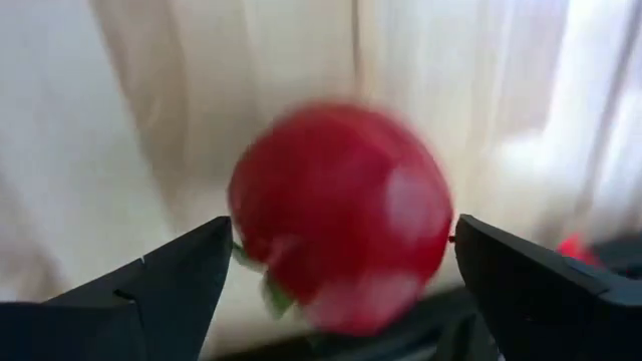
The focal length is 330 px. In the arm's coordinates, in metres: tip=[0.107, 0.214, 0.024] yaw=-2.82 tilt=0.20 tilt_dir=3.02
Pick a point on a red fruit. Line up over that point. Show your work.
Red fruit: pixel (339, 217)
Spot straight below the gripper: (352, 237)
Gap right in the picture ≈ -0.009 m
Gap up in the picture ≈ 0.020 m
Picture right, in the arm's axes = (cos(yaw), sin(yaw)) = (cos(-2.82), sin(-2.82)) = (-0.949, -0.316)
Picture up, in the arm's axes = (-sin(yaw), cos(yaw)) = (0.316, -0.949)
Move = gap right · picture right + gap up · picture up = -0.009 · (-0.949, -0.316) + 0.020 · (0.316, -0.949) = (0.015, -0.016) m
Goal = tip + move = (0.107, 0.214) + (0.015, -0.016) = (0.122, 0.198) m
Length of the move = √(0.015² + (-0.016)²) = 0.022 m
Lined up to begin with (within 0.02 m)? 0.022 ≥ 0.02, so no
